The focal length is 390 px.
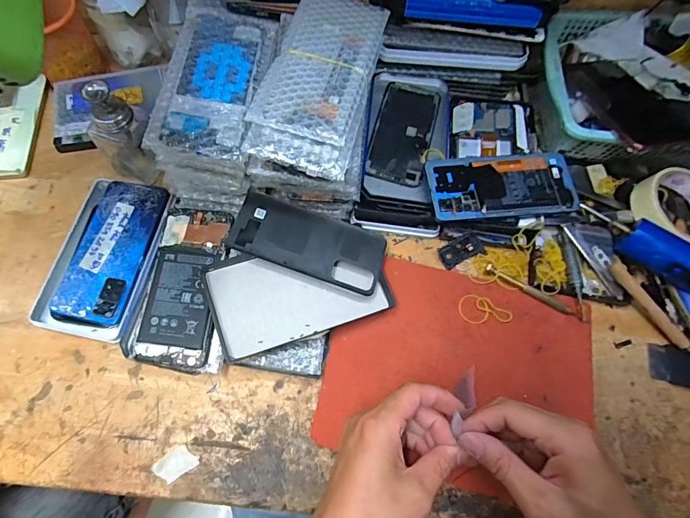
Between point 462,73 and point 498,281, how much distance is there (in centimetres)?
24.7

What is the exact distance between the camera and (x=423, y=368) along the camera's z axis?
39.4cm

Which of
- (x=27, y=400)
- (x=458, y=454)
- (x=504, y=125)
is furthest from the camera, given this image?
(x=504, y=125)

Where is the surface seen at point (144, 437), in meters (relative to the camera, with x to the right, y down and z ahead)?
(-0.189, 0.168, 0.350)

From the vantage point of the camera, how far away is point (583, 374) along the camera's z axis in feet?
1.332

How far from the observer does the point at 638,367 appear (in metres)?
0.416

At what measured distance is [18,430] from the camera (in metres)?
0.339

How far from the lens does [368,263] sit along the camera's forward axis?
0.405 m

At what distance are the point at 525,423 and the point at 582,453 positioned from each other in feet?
0.111

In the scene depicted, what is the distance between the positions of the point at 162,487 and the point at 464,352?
0.309m

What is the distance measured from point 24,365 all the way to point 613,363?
0.581m

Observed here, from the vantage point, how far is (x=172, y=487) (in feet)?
1.093

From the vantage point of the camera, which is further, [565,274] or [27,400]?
[565,274]

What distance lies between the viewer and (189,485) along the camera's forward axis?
13.27 inches

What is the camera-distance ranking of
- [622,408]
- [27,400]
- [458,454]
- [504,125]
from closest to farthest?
1. [458,454]
2. [27,400]
3. [622,408]
4. [504,125]

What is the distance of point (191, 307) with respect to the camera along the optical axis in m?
0.369

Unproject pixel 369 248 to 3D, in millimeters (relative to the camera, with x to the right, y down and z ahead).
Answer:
(23, -11, 410)

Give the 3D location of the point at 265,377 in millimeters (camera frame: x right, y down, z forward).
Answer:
(-80, 117, 382)

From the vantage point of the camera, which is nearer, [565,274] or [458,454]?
[458,454]

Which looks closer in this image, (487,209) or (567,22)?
(487,209)

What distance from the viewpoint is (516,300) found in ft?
1.396

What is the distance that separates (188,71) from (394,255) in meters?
0.275

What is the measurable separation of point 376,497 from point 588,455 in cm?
13.8
